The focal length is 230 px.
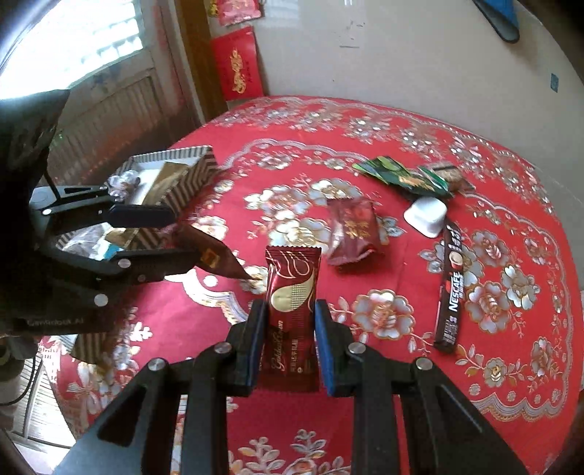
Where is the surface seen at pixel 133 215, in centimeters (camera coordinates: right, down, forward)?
(-11.3, -2.3, 13.4)

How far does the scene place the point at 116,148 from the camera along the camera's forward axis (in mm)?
458

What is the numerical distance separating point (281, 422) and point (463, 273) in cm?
19.3

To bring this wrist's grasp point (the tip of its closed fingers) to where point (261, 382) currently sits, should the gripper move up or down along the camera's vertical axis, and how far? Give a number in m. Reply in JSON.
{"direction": "down", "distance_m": 0.035}

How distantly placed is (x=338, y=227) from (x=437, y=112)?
1.609 feet

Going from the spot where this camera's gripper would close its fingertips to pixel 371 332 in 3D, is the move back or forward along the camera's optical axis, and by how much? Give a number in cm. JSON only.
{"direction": "forward", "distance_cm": 2.4}

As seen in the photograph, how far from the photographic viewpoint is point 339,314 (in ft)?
0.545

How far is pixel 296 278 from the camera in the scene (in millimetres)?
126

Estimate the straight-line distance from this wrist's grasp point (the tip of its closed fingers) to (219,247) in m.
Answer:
0.064

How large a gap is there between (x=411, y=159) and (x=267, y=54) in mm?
538

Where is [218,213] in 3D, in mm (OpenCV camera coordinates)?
(-84, -39, 253)

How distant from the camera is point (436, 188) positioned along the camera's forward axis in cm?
21.6

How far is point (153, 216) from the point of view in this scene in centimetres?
14.5

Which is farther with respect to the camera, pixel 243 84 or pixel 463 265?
pixel 243 84

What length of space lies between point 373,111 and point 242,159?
1.098 feet

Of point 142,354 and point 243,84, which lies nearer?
point 142,354

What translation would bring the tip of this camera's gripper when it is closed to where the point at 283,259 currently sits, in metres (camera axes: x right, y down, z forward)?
(-0.005, -0.029, 0.004)

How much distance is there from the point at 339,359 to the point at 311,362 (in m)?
0.036

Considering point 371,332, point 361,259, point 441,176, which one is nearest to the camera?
point 371,332

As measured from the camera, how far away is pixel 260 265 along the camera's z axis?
20.3 centimetres

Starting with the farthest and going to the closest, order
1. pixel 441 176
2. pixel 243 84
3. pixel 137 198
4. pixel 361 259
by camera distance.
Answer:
pixel 243 84 → pixel 137 198 → pixel 441 176 → pixel 361 259

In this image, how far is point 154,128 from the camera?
54.0cm

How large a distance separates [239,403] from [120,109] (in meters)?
0.723

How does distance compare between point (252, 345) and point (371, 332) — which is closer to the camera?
point (252, 345)

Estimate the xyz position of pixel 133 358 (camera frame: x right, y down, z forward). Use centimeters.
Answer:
(-14.5, 10.4, 15.1)

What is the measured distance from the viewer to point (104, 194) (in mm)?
131

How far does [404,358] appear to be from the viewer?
0.136 metres
